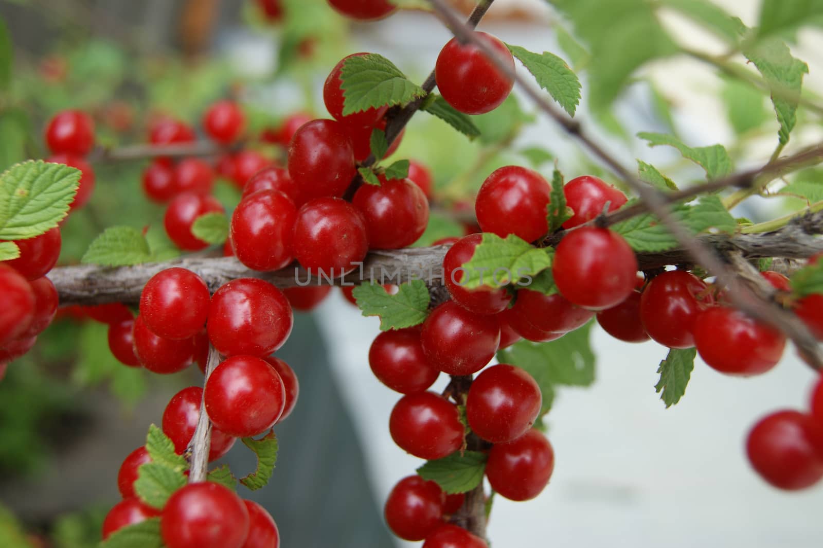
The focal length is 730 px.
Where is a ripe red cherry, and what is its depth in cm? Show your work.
Pixel: (736, 342)
Endpoints: (695, 328), (780, 357)
Apparent size = √((780 − 695)² + (357 − 328)²) = 90 px
Actual size ≈ 1.2 cm
Depth = focal length × actual size / apparent size = 730 × 1.2 / 90 = 9.7 cm
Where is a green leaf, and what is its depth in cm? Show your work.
Pixel: (780, 80)
Endpoints: (768, 38), (788, 141)
Apparent size = √((788 − 768)² + (141 − 38)²) = 105 px
Actual size ≈ 1.7 cm
Depth = focal length × actual size / apparent size = 730 × 1.7 / 105 = 11.8 cm
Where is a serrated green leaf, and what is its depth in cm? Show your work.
Pixel: (695, 155)
Endpoints: (640, 133), (732, 168)
Apparent size = √((732 − 640)² + (168 − 133)²) = 98 px
Actual size ≈ 1.7 cm
Depth = focal length × actual size / apparent size = 730 × 1.7 / 98 = 12.7 cm
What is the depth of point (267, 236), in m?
0.123
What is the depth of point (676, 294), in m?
0.107
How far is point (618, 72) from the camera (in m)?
0.082
